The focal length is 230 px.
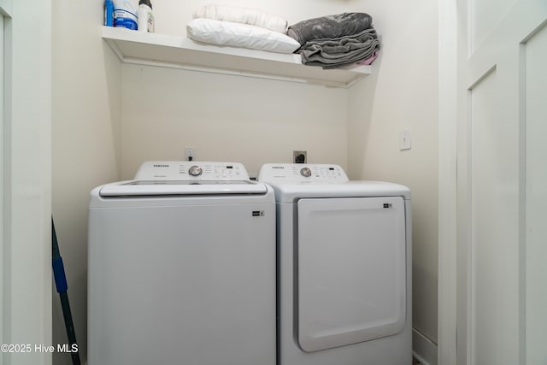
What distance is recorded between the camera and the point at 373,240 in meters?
1.04

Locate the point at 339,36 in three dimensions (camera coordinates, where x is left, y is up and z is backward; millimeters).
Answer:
(-446, 984, -1558)

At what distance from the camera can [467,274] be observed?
91 centimetres

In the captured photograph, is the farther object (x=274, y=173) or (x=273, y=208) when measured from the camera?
(x=274, y=173)

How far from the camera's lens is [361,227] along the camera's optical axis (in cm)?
103

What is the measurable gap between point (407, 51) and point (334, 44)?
0.45 m

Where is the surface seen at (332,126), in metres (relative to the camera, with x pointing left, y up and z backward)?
(-0.50, 0.47, -1.96)

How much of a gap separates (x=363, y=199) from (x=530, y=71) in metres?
0.62

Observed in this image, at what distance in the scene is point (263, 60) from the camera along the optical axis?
4.97 feet

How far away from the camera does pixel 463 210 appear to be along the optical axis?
94 centimetres

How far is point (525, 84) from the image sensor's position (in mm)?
583

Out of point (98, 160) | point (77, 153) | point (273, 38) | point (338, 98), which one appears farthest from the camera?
point (338, 98)

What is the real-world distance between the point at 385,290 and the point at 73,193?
143 centimetres

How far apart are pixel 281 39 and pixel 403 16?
731 mm

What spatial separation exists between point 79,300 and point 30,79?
3.10 ft

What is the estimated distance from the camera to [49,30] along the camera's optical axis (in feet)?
2.24

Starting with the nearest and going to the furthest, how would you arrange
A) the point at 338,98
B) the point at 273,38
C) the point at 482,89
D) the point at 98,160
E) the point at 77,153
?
the point at 482,89 < the point at 77,153 < the point at 98,160 < the point at 273,38 < the point at 338,98

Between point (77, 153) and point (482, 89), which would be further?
point (77, 153)

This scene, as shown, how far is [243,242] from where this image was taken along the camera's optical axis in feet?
3.01

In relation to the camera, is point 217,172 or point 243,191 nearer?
point 243,191

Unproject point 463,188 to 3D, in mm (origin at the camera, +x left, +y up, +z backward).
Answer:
(-768, -24, -934)

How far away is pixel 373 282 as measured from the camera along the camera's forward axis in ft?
3.42

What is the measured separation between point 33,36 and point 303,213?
0.98 metres
